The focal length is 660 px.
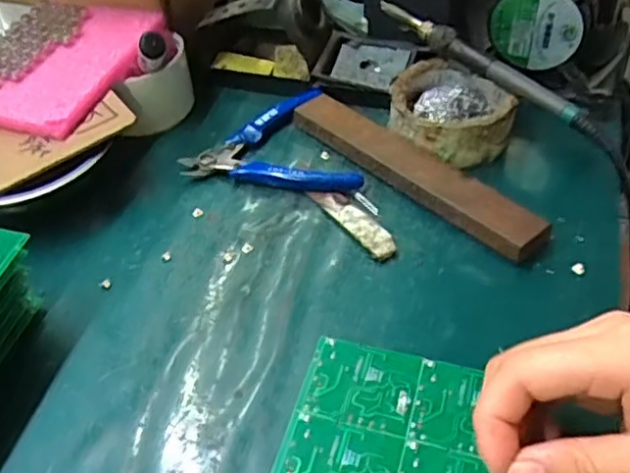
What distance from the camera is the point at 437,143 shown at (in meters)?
0.44

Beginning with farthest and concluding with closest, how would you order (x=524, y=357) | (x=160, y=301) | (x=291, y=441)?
(x=160, y=301), (x=291, y=441), (x=524, y=357)

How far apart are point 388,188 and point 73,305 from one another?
21.2 cm

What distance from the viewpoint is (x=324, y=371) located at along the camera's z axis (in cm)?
33.0

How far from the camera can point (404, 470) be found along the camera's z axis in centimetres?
29.2

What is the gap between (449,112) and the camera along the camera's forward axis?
1.516 feet

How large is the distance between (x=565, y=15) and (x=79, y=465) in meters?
0.40

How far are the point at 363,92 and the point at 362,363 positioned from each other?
0.25 metres

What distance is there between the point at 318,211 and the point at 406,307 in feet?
0.31

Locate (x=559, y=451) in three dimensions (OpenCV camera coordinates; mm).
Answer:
(91, 80, 249)

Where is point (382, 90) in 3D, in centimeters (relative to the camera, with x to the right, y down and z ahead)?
(5.1, -11.1, 50.5)

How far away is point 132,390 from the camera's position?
0.34m

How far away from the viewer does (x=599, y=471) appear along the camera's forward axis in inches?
9.42

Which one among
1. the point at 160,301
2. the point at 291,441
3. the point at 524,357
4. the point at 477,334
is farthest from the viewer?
the point at 160,301

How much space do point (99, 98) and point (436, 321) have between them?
0.27 meters

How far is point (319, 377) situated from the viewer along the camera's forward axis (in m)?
0.33

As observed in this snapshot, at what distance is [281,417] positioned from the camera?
32.1 cm

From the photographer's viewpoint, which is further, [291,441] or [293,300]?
[293,300]

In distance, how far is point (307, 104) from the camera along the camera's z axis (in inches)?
19.34

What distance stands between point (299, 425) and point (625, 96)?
33.3 centimetres

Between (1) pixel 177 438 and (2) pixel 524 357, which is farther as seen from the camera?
(1) pixel 177 438

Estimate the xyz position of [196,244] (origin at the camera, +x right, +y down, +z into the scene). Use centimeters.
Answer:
(-7.5, 0.5, 41.6)
